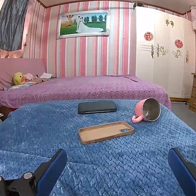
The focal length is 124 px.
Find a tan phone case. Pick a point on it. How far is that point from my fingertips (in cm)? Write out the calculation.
Where the fingertips would meet: at (116, 147), depth ~ 13.1 cm
Tan phone case: at (105, 132), depth ~ 34.8 cm
Ahead = object depth - fingertip depth = 34.8 - 13.1 = 21.7 cm
Right of the fingertips ~ -3.0 cm
Down from the fingertips ~ 1.3 cm
Total distance = sqrt(ahead**2 + right**2 + down**2) = sqrt(21.7**2 + (-3.0)**2 + 1.3**2) = 21.9 cm
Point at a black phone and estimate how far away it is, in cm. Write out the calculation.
Pixel: (97, 107)
Opposite edges: (77, 108), (116, 105)
Size in pixels = sqrt((116 - 77)**2 + (108 - 105)**2) = 39 px
Real size ~ 15.6 cm
Distance from the camera = focal length * real size / size in pixels = 124 * 15.6 / 39 = 49.6 cm
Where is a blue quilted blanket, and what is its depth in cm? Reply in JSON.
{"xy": [108, 168], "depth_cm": 21.9}
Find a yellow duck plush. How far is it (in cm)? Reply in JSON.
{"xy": [18, 78], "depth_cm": 143.3}
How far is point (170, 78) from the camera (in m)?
2.507
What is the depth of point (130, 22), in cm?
247.0
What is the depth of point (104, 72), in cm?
292.4
